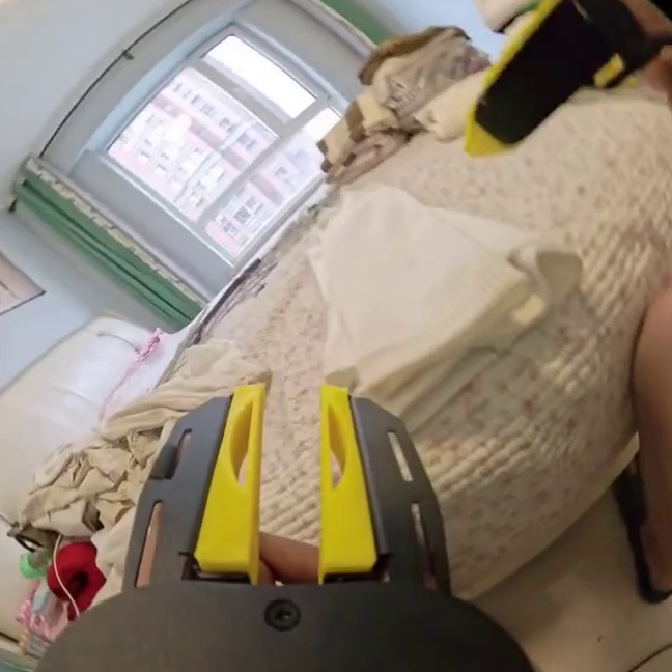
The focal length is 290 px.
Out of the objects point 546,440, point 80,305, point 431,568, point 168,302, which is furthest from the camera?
point 168,302

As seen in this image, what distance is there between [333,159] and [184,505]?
45.65 inches

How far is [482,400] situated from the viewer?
0.17 metres

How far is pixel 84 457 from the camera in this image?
1.138ft

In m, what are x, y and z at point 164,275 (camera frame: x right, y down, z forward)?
(-1.370, -0.542, 2.113)

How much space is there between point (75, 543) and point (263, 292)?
0.78 metres

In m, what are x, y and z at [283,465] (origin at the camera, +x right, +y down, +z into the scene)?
(-0.043, 0.109, 0.228)

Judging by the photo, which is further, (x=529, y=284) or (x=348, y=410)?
(x=529, y=284)

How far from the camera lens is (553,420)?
0.14m

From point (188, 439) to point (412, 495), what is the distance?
0.07 m

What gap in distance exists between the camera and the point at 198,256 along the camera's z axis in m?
2.37

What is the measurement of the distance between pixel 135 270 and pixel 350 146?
1998 mm

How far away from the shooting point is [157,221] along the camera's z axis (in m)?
2.16

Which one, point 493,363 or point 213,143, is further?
point 213,143

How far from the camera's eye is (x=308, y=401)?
26.9 centimetres

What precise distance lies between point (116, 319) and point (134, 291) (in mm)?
504

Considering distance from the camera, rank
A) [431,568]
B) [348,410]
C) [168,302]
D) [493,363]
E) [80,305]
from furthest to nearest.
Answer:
[168,302] > [80,305] > [493,363] > [348,410] > [431,568]

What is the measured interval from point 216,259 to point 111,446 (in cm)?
233.1

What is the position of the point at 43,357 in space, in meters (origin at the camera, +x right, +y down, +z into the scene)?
(-1.496, 0.037, 1.017)

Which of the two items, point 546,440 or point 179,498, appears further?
point 546,440

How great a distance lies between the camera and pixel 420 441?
18.0 centimetres

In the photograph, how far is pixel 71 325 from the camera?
4.541 ft

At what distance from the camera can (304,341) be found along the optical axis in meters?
0.38
